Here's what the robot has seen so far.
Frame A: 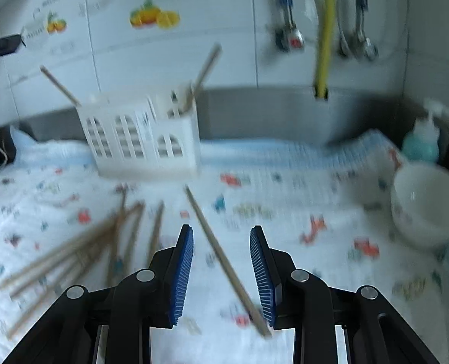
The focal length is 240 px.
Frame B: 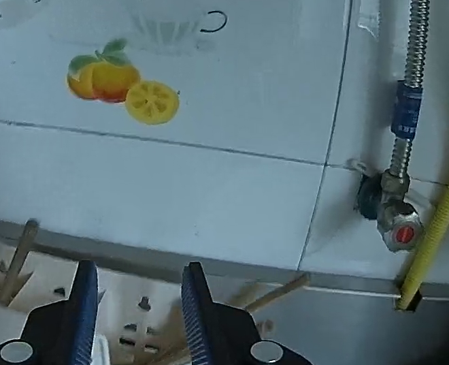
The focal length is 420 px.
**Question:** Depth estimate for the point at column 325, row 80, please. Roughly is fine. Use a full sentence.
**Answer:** The scene depth at the point at column 325, row 80 is 34 cm.

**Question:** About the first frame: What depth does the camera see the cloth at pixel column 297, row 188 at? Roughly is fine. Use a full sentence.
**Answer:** The cloth at pixel column 297, row 188 has a depth from the camera of 34 cm.

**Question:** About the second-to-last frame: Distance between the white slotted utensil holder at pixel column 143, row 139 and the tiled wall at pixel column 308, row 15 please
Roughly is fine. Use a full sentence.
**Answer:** The direct distance between the white slotted utensil holder at pixel column 143, row 139 and the tiled wall at pixel column 308, row 15 works out to 36 cm.

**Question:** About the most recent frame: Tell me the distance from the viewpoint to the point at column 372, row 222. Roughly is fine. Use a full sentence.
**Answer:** Along the camera's viewing axis, the point at column 372, row 222 is 38 cm out.

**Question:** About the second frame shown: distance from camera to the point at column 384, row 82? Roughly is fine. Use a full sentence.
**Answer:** The point at column 384, row 82 has a depth from the camera of 34 cm.

